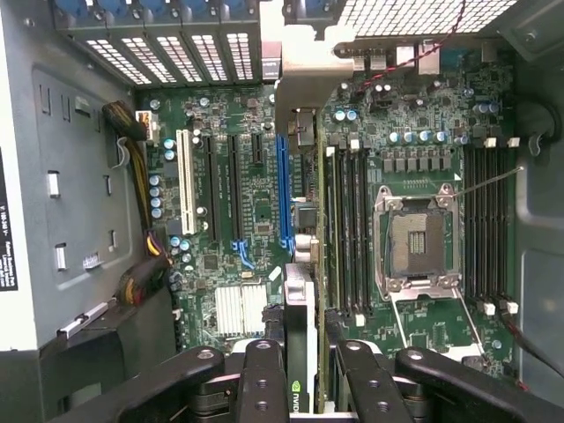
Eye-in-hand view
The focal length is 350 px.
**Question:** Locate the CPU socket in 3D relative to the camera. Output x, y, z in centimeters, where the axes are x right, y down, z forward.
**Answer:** (11.9, 2.4, 30.6)

